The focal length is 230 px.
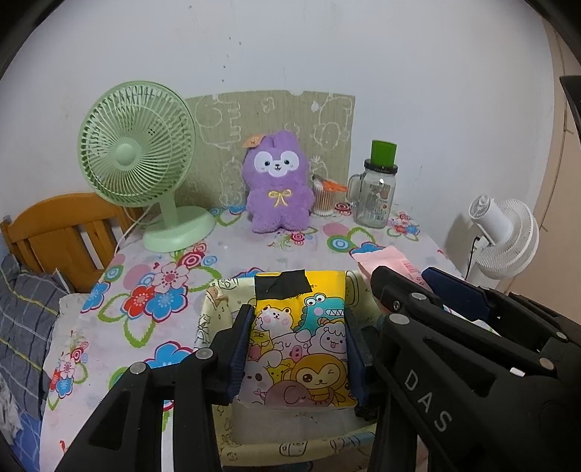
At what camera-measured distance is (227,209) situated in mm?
552

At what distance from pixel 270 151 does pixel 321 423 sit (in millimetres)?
461

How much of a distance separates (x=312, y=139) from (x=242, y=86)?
8.15 inches

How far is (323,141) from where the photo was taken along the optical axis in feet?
1.68

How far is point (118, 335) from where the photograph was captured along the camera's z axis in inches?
9.30

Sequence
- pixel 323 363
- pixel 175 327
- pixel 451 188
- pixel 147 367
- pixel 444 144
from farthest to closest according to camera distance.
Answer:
1. pixel 451 188
2. pixel 444 144
3. pixel 175 327
4. pixel 323 363
5. pixel 147 367

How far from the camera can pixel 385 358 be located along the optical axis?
0.06 meters

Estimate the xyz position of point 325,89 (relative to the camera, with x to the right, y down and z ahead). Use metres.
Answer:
(0.079, -0.338, 0.445)

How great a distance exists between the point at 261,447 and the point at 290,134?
526 millimetres

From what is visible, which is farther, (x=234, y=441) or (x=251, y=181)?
(x=251, y=181)

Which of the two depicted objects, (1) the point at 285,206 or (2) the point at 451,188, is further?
(2) the point at 451,188

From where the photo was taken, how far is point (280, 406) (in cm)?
7.5

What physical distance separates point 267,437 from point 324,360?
15.3 centimetres

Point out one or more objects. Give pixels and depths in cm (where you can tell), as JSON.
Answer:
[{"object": "purple plush", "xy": [277, 188], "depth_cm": 43.4}, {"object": "white fan", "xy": [503, 238]}, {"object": "green desk fan", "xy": [135, 144], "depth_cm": 25.7}, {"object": "green lid", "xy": [383, 153], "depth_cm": 40.5}, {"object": "pale patterned fabric basket", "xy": [209, 315], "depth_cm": 17.6}, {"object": "yellow cartoon-print pack", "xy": [299, 345], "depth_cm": 9.2}]

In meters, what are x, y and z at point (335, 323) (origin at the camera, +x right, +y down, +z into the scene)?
(0.020, 0.039, 0.096)

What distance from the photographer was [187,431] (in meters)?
0.04

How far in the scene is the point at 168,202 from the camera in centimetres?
42.1

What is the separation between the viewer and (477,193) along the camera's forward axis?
2.043 feet
